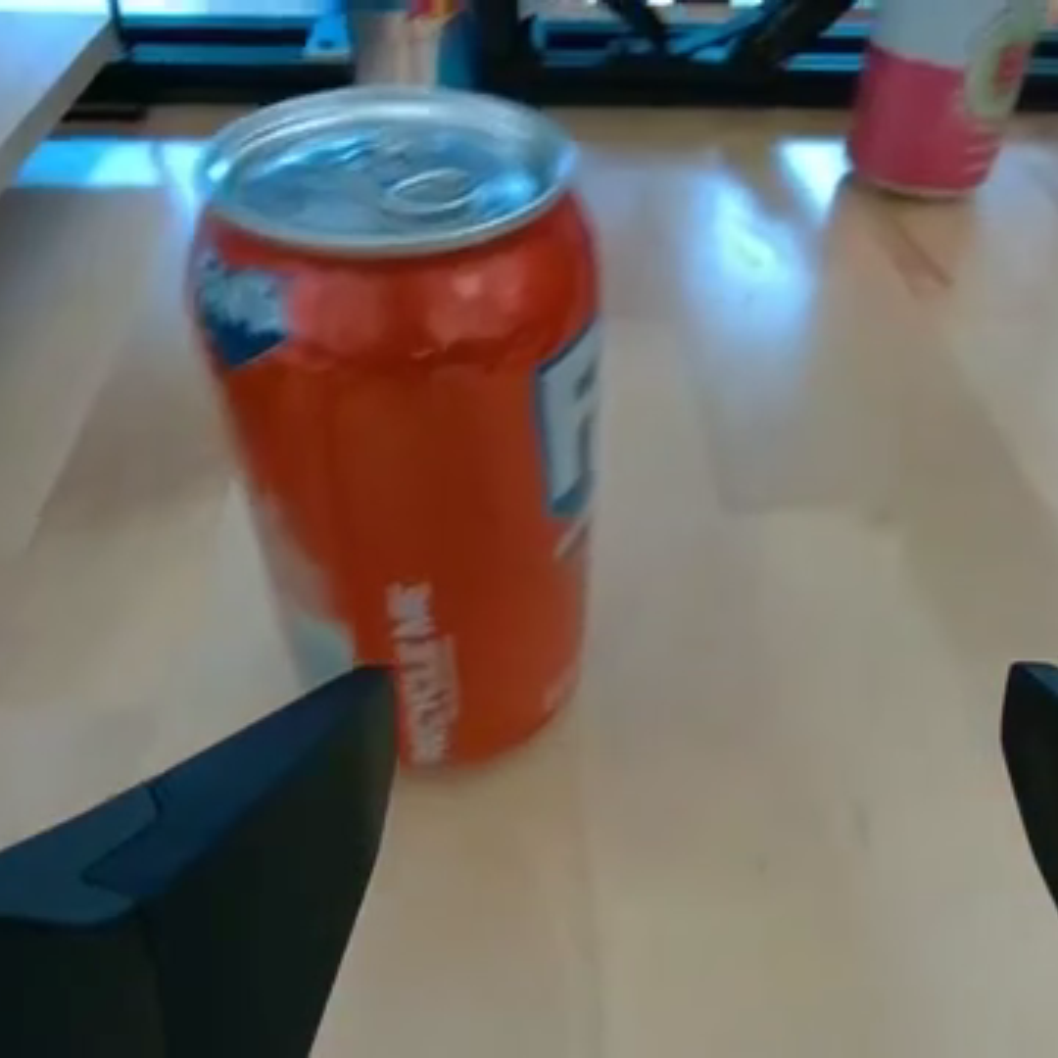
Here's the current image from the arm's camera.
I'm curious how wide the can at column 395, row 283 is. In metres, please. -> around 0.058 metres
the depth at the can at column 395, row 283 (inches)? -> around 5.1 inches
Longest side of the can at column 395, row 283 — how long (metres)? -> around 0.127 metres
